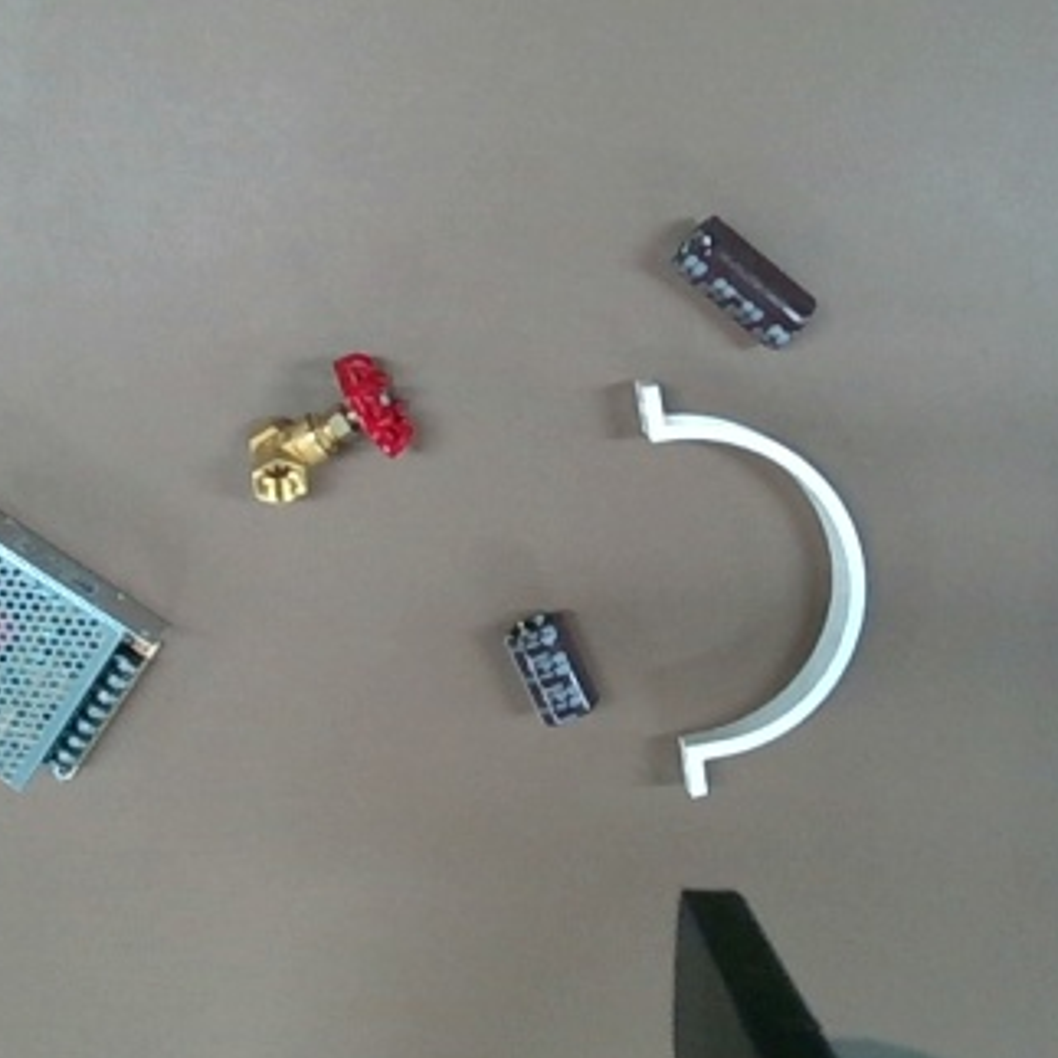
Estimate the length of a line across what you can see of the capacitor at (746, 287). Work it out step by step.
Actual size ≈ 6.7 cm
Opposite edges: (684, 234), (799, 332)
Apparent size = √((799 - 684)² + (332 - 234)²) = 151 px
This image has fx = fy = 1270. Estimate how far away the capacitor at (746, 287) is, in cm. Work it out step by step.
Depth = focal length × actual size / apparent size = 1270 × 6.7 / 151 = 56.4 cm
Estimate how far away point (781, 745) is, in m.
0.622
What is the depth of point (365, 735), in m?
0.630
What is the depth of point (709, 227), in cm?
56.2
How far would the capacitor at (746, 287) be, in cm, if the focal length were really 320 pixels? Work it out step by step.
Depth = focal length × actual size / apparent size = 320 × 6.7 / 151 = 14.2 cm
